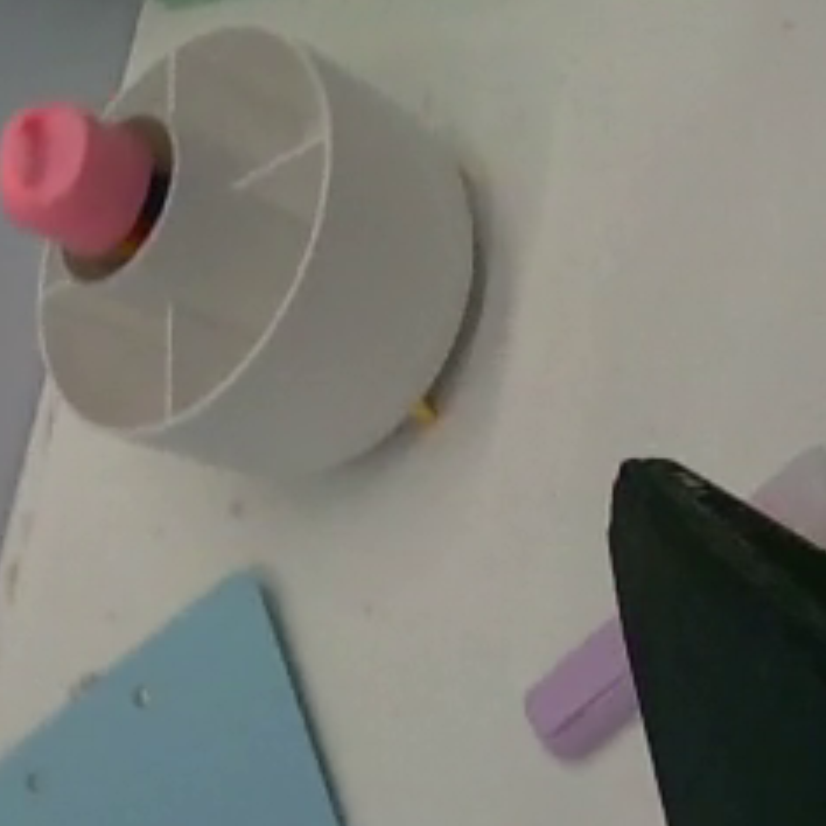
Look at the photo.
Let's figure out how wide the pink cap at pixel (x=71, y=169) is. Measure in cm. 4.7
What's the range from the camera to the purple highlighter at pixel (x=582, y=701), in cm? 38.9
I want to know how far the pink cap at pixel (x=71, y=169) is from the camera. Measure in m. 0.413
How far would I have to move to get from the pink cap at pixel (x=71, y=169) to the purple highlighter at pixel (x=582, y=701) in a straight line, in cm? 21.6
